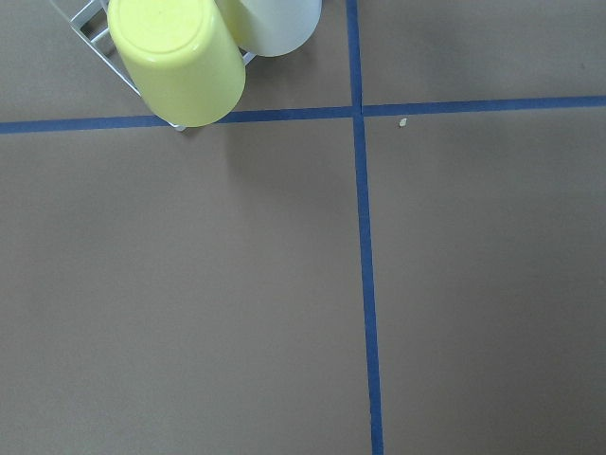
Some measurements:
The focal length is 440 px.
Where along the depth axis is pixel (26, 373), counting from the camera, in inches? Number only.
14.7
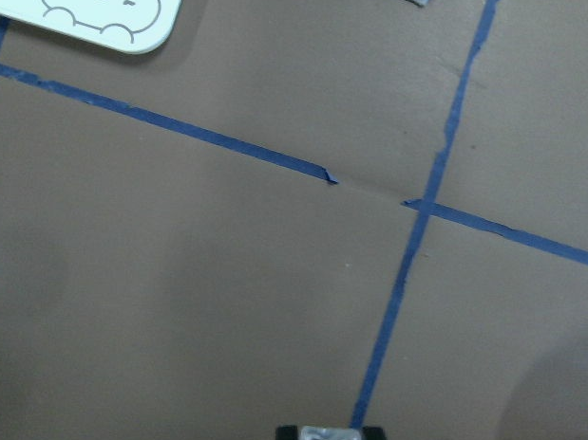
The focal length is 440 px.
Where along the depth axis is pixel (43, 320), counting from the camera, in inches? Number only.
14.5
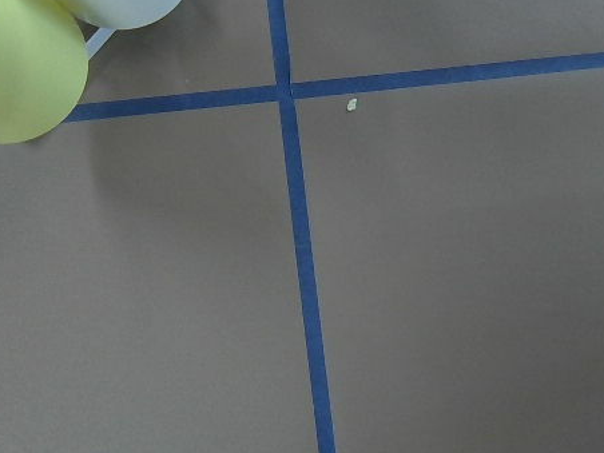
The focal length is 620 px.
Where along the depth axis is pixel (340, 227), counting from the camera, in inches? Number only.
14.6
